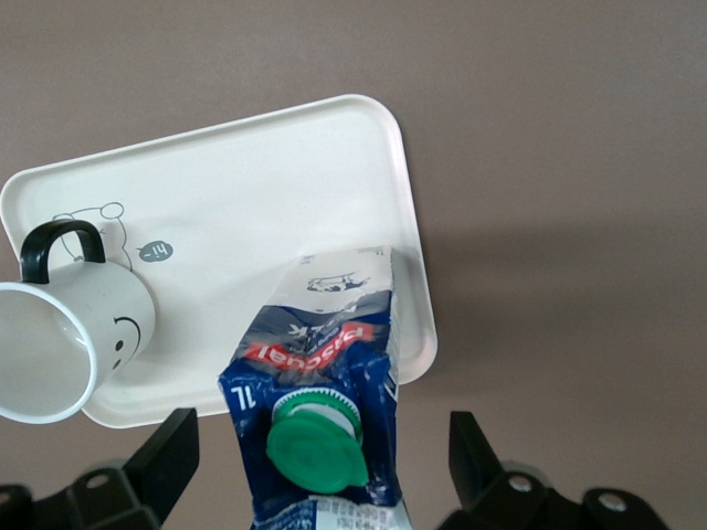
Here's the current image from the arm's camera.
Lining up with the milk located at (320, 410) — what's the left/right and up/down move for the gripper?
0.1 cm to the left, 1.6 cm up.
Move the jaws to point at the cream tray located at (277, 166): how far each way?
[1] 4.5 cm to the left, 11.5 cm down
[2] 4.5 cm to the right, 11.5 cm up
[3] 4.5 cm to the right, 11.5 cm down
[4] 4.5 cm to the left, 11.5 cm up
[4] 4.5 cm to the left, 11.5 cm up
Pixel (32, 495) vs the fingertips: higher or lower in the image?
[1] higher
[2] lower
[2] lower
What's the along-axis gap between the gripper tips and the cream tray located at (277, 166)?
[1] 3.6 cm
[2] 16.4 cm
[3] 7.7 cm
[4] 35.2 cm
[2] 16.4 cm
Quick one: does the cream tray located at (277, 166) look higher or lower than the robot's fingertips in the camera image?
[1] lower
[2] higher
[2] higher
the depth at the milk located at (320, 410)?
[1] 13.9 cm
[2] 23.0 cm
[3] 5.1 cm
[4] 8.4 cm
[1] 13.9 cm
